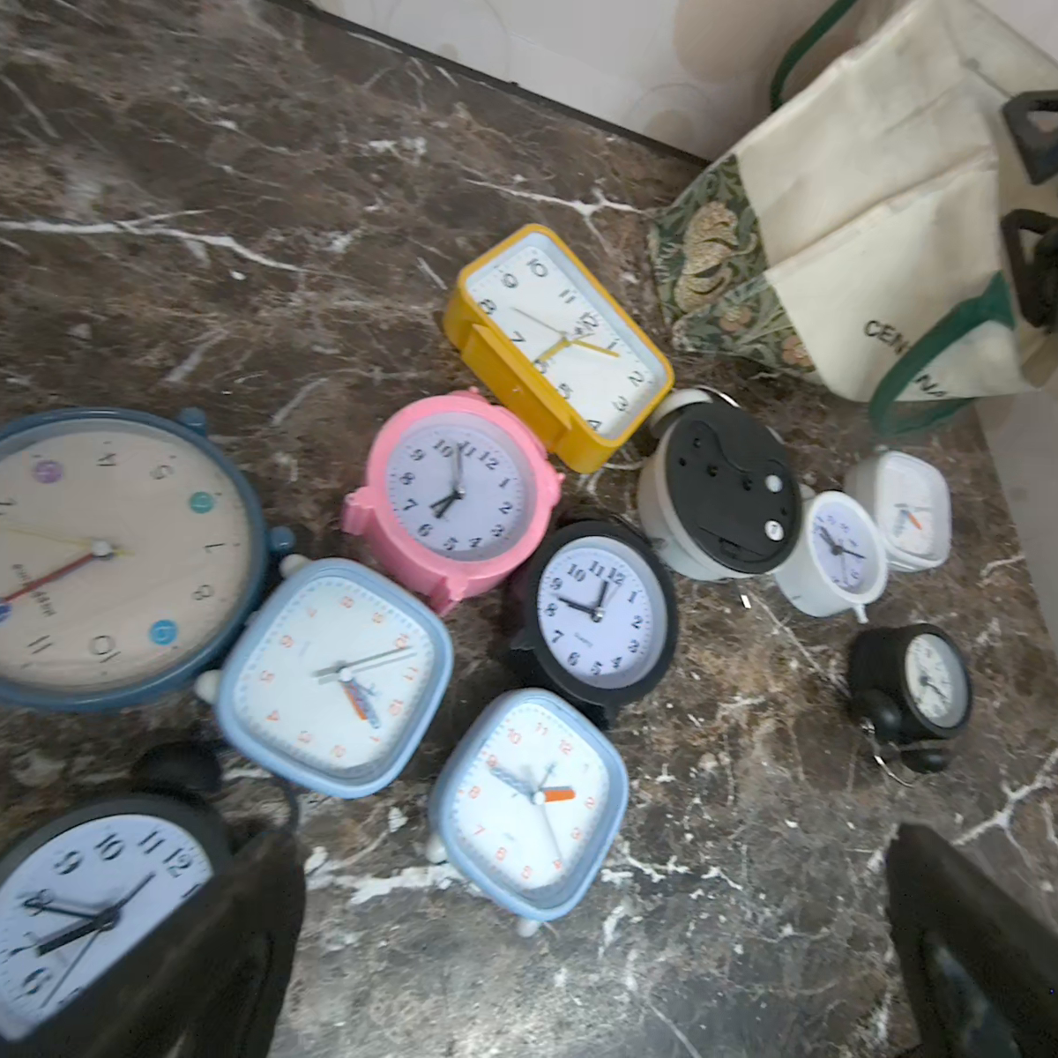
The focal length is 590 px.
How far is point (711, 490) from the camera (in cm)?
39.9
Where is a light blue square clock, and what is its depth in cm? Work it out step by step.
Position in the image: (532, 787)
Endpoints: (458, 747), (601, 866)
Size in the image = sqrt((601 - 458)**2 + (866 - 747)**2) = 186 px
True size ~ 9.4 cm
Distance = focal length * true size / size in the image = 590 * 9.4 / 186 = 29.8 cm
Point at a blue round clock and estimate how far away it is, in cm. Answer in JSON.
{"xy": [85, 541], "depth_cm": 25.5}
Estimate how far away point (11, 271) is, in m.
0.30
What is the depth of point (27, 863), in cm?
21.4
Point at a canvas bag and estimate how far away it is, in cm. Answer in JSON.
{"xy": [826, 251], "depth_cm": 42.1}
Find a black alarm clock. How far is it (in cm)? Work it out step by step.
Position in the image: (592, 611)
Endpoints: (548, 689), (645, 538)
Size in the image = sqrt((645 - 548)**2 + (689 - 538)**2) = 179 px
True size ~ 10.8 cm
Distance = focal length * true size / size in the image = 590 * 10.8 / 179 = 35.6 cm
